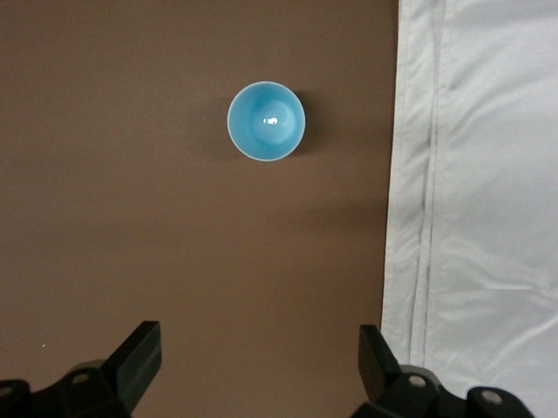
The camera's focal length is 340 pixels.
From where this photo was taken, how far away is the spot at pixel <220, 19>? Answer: I'd estimate 0.380 m.
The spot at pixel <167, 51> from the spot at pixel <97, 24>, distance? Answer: It comes to 0.087 m.
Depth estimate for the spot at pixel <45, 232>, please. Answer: I'd estimate 0.459 m.
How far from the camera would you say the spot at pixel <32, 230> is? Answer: Estimated at 0.460 m.
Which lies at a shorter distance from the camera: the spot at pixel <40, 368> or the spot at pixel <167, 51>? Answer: It's the spot at pixel <167, 51>.
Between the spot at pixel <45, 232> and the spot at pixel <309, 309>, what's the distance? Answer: Best guess: 0.376 m.
